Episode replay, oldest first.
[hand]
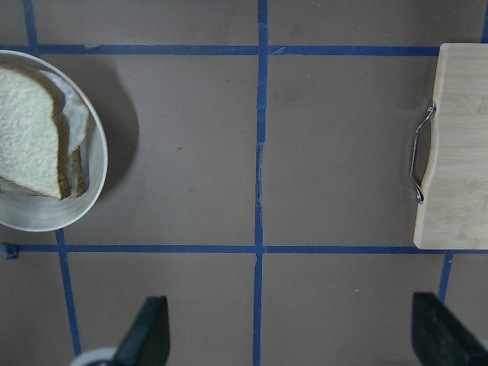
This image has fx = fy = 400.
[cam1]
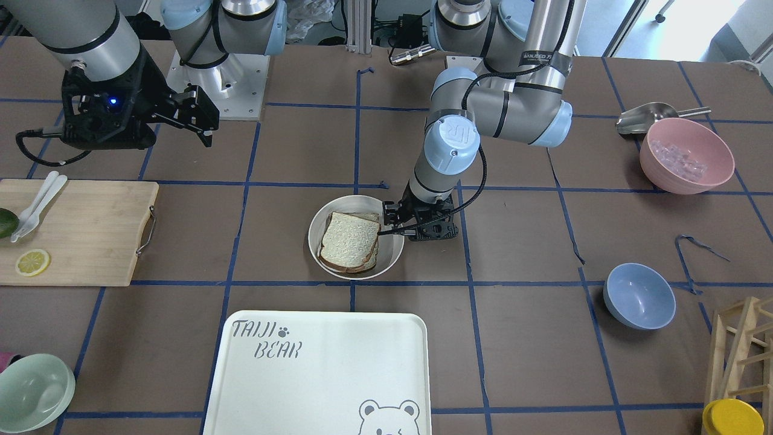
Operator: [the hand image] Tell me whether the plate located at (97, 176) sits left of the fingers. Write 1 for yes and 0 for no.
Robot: 1
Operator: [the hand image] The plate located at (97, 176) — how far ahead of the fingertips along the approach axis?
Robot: 298 millimetres
